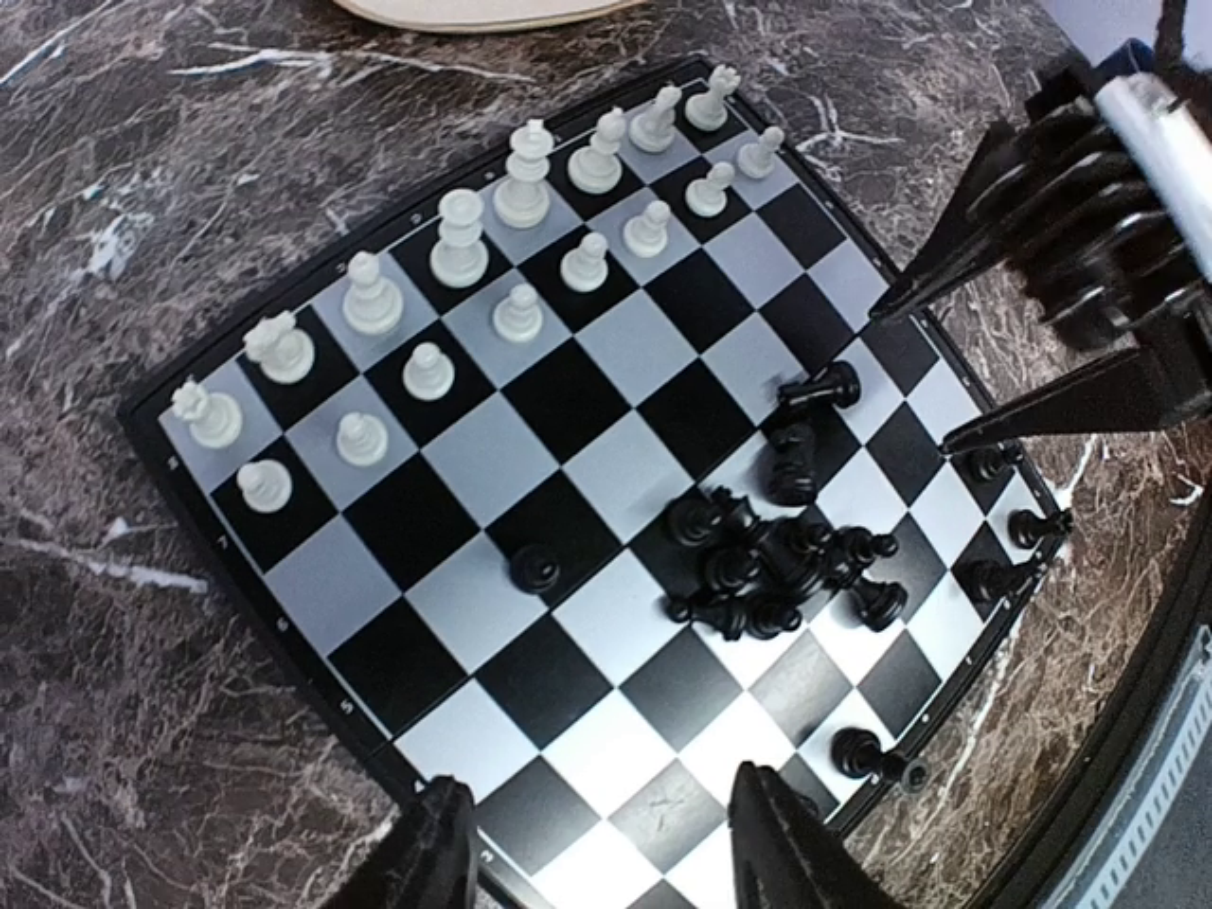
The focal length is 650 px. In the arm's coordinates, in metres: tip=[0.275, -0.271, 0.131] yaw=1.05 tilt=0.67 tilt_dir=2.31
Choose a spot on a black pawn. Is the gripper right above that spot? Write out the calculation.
Black pawn: pixel (1029, 529)
Where the gripper would land: (524, 703)
Error right in the image: about 0.209 m
Error up in the image: about 0.050 m
Image right, in the arm's axes = (cos(yaw), sin(yaw)) = (cos(1.05), sin(1.05)) = (0.498, 0.867)
Image up, in the arm's axes = (-sin(yaw), cos(yaw)) = (-0.867, 0.498)
Move = error right * image right + error up * image up = 0.209 * (0.498, 0.867) + 0.050 * (-0.867, 0.498) = (0.061, 0.206) m
Target = tip + move = (0.275, -0.271) + (0.061, 0.206) = (0.336, -0.065) m
Length of the move = sqrt(0.061^2 + 0.206^2) = 0.215 m
Lined up (within 0.02 m)? 0.215 >= 0.02, so no
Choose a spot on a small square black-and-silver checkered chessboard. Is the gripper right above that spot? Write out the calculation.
Small square black-and-silver checkered chessboard: pixel (599, 720)
Where the gripper would land: (524, 703)
Error right in the image: about 0.024 m
Error up in the image: about -0.006 m
Image right, in the arm's axes = (cos(yaw), sin(yaw)) = (cos(1.05), sin(1.05)) = (0.498, 0.867)
Image up, in the arm's axes = (-sin(yaw), cos(yaw)) = (-0.867, 0.498)
Move = error right * image right + error up * image up = 0.024 * (0.498, 0.867) + (-0.006) * (-0.867, 0.498) = (0.017, 0.018) m
Target = tip + move = (0.275, -0.271) + (0.017, 0.018) = (0.292, -0.253) m
Length of the move = sqrt(0.017^2 + 0.018^2) = 0.025 m
Lined up (within 0.02 m)? 0.025 >= 0.02, so no
